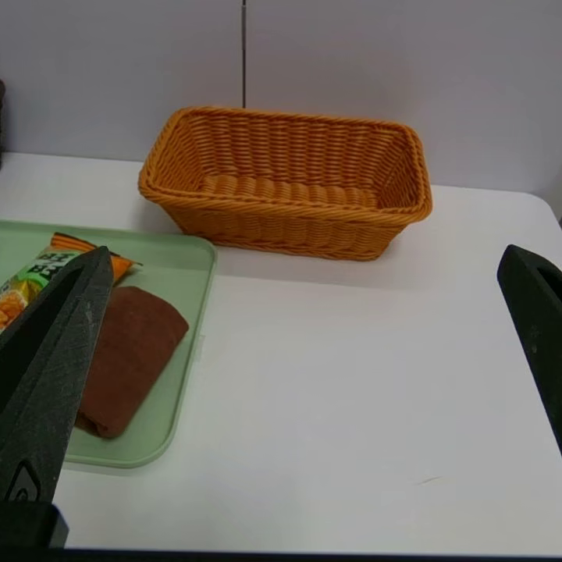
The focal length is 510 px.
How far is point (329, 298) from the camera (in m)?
0.521
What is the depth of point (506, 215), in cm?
62.9
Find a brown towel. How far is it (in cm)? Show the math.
Pixel: (143, 330)
Endpoints: (110, 437), (154, 295)
Span in pixels = √((154 − 110)² + (437 − 295)²) = 149 px
Real span ≈ 12.1 cm
Depth = focal length × real span ÷ span in pixels = 510 × 12.1 ÷ 149 = 41.4 cm
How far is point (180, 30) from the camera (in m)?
0.567
